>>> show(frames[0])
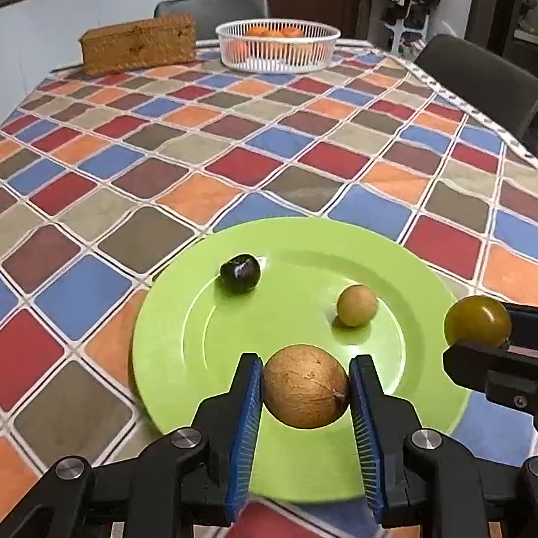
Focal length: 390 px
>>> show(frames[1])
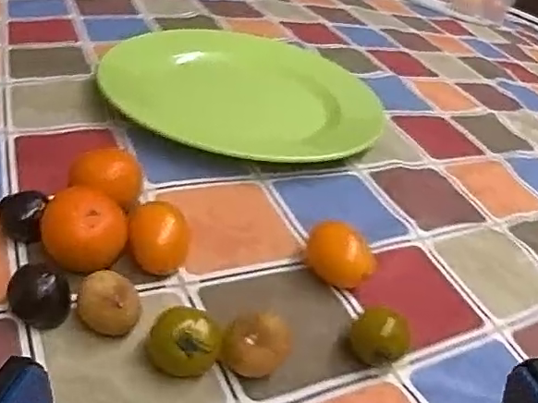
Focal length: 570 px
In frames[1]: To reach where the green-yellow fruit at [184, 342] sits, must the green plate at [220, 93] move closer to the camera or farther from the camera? closer
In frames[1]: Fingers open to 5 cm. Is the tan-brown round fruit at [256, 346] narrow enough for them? yep
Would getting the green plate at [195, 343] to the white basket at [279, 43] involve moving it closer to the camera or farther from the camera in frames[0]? farther
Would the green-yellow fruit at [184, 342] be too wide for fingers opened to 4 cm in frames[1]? nope
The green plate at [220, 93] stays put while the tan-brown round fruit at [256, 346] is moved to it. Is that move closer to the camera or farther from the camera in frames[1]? farther
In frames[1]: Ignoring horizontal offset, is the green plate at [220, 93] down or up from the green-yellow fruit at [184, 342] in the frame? up
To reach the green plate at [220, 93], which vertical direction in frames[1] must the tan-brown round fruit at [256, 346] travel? up
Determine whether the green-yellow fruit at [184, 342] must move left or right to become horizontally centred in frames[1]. right
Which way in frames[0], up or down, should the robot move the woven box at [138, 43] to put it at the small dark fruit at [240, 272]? down
